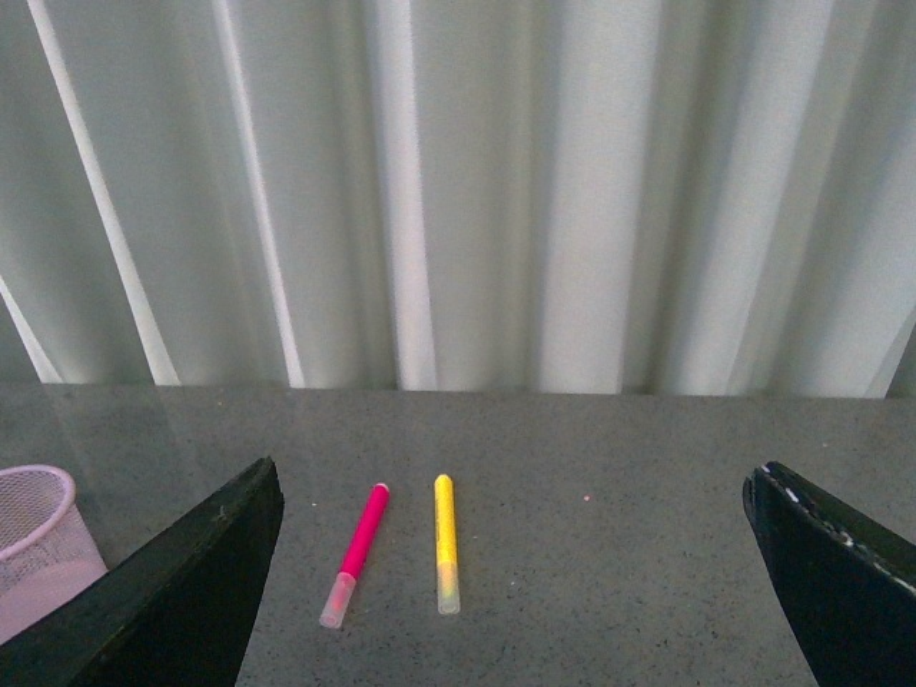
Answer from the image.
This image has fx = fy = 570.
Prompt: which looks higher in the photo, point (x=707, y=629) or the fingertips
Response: the fingertips

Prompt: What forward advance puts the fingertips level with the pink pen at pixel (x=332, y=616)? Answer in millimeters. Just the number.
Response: 176

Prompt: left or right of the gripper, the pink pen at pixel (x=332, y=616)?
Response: left

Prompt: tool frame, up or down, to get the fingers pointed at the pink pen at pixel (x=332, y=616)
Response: down

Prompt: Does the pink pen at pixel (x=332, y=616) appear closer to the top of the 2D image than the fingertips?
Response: no

